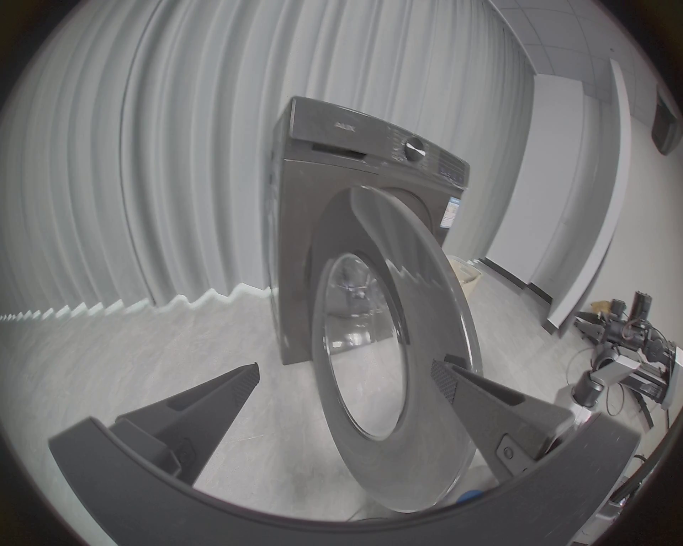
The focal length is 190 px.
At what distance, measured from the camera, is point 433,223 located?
0.566 meters

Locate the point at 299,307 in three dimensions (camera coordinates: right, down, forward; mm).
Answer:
(-118, 101, 528)

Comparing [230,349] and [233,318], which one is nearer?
[230,349]

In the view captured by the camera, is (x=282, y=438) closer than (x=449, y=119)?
Yes

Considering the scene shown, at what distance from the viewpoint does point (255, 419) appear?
1.610 feet

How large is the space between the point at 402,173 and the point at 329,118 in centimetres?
22.1

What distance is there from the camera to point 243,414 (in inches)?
19.34

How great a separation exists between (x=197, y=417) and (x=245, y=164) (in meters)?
0.881

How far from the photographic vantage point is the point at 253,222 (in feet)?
2.666

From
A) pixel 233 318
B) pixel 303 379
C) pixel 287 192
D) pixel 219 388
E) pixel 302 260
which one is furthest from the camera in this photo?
pixel 233 318

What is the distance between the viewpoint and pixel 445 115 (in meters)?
0.865

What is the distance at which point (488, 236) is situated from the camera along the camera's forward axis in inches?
75.64

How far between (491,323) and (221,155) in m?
1.944

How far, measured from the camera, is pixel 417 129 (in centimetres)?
87.5

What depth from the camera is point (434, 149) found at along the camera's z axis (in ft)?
1.363

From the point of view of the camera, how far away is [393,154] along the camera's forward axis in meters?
0.374

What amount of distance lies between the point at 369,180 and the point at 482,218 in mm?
1977

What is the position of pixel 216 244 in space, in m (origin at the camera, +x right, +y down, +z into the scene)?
(-0.595, -0.137, 0.782)

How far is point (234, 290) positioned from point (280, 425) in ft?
2.524

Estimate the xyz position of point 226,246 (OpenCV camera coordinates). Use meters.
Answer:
(-0.570, -0.132, 0.837)

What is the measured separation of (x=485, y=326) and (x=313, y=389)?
4.087 ft

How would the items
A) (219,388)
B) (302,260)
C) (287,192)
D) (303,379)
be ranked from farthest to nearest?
1. (303,379)
2. (302,260)
3. (287,192)
4. (219,388)

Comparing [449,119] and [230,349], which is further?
[449,119]
